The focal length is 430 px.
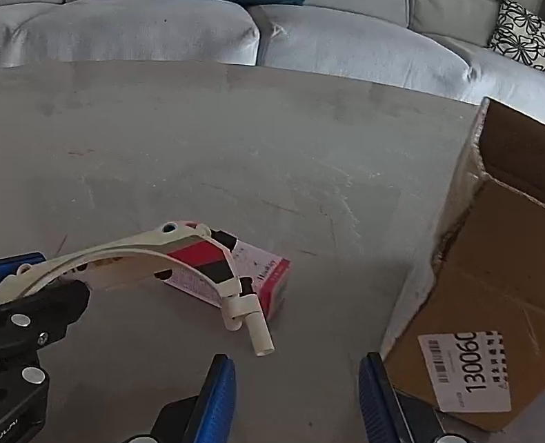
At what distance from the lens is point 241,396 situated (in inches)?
7.50

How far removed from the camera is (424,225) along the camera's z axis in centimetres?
33.6

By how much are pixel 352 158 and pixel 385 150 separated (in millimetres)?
57

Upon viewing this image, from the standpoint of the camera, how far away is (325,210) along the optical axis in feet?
1.09

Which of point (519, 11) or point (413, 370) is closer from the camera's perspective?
point (413, 370)

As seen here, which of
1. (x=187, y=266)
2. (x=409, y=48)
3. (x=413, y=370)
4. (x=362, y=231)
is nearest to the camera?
(x=187, y=266)

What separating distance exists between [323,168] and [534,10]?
2.38 metres

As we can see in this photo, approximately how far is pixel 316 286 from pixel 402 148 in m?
0.27

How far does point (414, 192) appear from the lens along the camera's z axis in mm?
383

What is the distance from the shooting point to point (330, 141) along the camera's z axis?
1.450 feet

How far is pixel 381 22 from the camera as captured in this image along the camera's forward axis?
4.942 feet

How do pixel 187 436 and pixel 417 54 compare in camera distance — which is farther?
pixel 417 54

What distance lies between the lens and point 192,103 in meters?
0.48

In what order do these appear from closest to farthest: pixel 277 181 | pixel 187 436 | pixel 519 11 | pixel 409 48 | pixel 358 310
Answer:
pixel 187 436, pixel 358 310, pixel 277 181, pixel 409 48, pixel 519 11

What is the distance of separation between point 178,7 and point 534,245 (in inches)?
51.45

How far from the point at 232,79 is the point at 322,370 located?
1.535 feet

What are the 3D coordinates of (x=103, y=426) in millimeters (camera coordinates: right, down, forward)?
(-78, 91, 165)

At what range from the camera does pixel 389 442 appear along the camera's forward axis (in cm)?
7.5

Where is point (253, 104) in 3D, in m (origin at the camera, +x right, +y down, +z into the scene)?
(-0.024, -0.143, 0.504)

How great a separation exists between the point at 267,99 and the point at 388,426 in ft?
1.60

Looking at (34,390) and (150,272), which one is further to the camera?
(150,272)

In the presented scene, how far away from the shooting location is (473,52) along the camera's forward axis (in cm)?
145.0

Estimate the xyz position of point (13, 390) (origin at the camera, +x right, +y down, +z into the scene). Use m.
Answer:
(-0.068, 0.041, 0.088)
